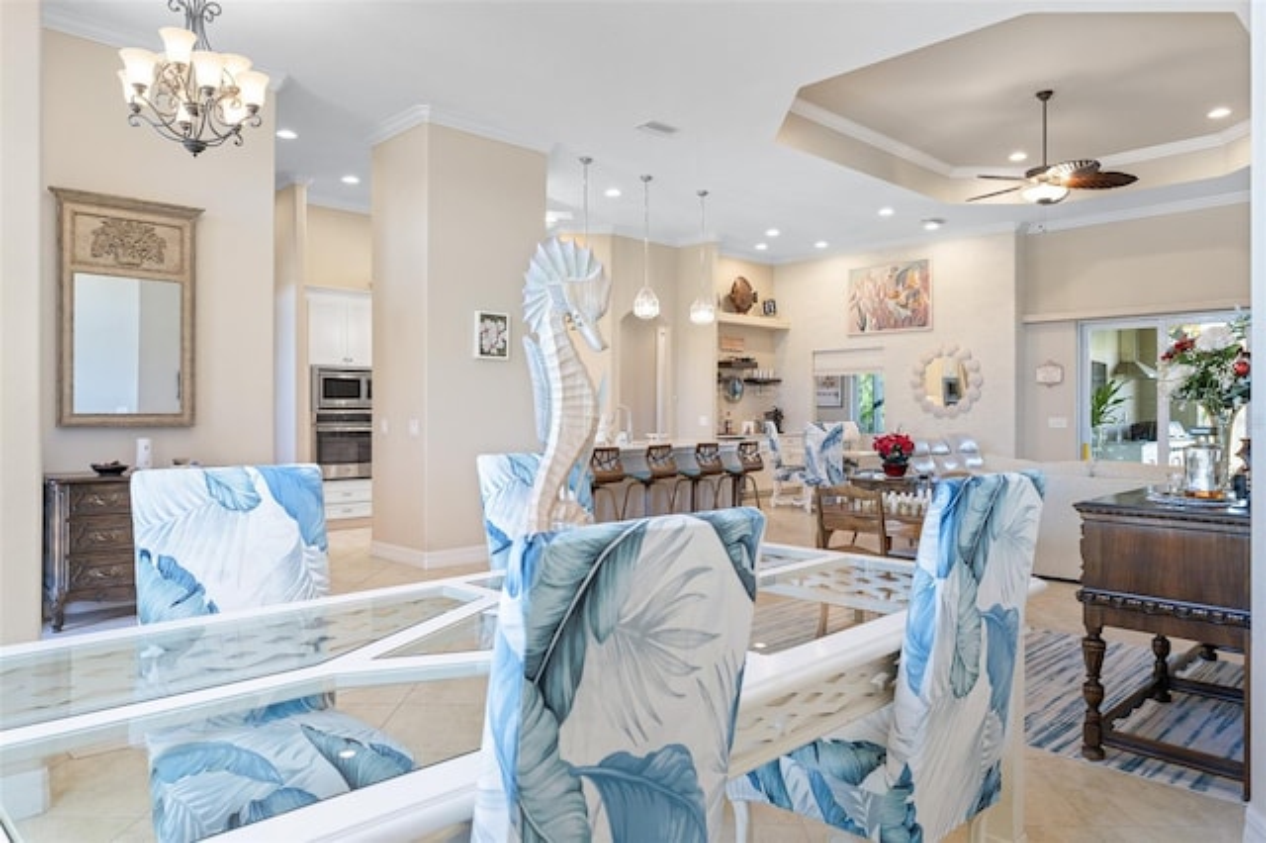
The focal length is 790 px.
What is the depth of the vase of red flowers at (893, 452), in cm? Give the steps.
Endpoints: (893, 432), (893, 477)
Physical span ≈ 32.3 cm
Span in pixels = 477 - 432 = 45 px
Depth = focal length · physical span / span in pixels = 790 · 32.3 / 45 = 567.0 cm
